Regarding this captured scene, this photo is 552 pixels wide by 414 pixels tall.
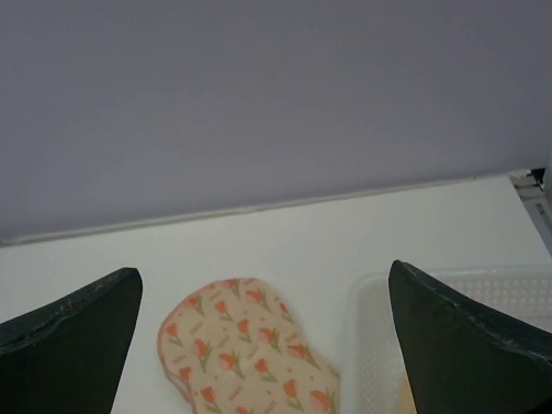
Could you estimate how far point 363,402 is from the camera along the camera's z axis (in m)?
0.447

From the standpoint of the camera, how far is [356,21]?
60.4 cm

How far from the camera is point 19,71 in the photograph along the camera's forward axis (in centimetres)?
67.8

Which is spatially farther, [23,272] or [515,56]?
[23,272]

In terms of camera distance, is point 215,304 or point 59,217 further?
point 59,217

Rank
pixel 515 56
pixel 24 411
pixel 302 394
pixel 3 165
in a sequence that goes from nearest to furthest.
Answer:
pixel 24 411 < pixel 302 394 < pixel 515 56 < pixel 3 165

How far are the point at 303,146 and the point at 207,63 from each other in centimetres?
21.1

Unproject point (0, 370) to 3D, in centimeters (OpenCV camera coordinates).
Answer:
(-4.8, 2.9, 7.5)

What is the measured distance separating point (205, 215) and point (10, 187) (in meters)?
0.389

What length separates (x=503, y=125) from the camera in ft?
2.316

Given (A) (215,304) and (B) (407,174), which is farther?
(B) (407,174)

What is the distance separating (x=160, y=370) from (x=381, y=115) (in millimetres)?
520

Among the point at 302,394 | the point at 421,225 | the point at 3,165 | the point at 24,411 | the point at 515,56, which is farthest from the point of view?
the point at 3,165

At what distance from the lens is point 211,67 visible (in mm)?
661

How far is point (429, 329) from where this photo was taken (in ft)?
0.363

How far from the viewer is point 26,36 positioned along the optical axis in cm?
63.8

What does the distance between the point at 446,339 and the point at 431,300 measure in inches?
0.46

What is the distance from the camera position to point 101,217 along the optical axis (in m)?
0.900

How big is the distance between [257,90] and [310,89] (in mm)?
82

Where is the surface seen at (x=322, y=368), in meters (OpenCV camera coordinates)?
(0.058, 0.203, 0.540)

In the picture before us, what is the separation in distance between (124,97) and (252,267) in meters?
0.347

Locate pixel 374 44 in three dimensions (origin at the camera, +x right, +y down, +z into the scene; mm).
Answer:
(142, -233, 626)

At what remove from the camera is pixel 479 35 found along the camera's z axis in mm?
609
